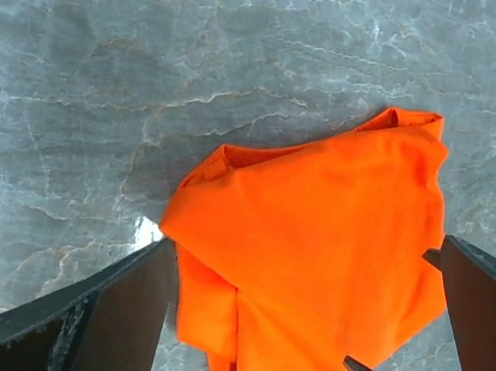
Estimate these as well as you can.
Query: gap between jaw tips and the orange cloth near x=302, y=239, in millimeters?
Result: roughly 147 millimeters
